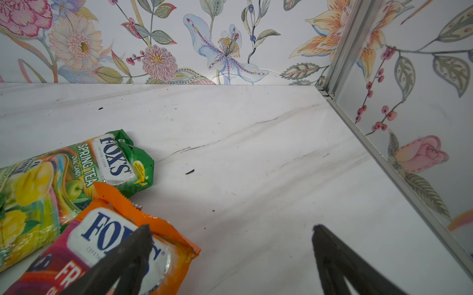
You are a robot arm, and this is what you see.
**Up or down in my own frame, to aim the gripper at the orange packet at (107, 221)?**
down

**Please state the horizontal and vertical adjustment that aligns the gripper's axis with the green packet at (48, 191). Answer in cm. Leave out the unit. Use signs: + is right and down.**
-19.1, 3.3

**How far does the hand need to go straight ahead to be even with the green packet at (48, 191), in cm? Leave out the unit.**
6.8

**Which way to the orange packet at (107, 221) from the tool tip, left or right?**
left

